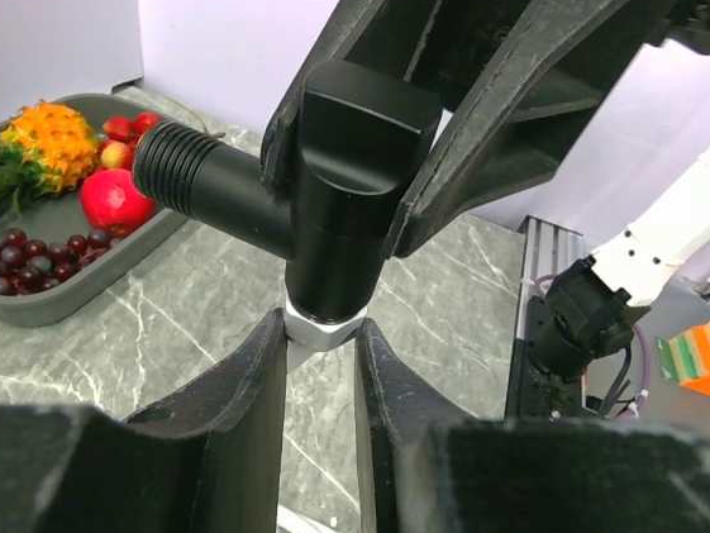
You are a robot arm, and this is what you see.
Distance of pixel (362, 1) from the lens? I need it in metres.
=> Pixel (362, 1) sits about 0.100 m away.
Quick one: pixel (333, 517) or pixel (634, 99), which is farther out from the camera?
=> Pixel (634, 99) is further.
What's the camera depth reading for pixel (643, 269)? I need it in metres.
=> Pixel (643, 269) sits about 0.459 m away.
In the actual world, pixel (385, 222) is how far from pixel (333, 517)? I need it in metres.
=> 0.396 m or so.
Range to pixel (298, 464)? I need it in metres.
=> That's 0.447 m.
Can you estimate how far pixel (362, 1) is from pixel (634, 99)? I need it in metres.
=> Around 0.692 m.
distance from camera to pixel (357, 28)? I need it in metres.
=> Pixel (357, 28) sits about 0.098 m away.
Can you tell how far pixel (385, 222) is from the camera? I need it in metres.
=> I'd say 0.097 m.
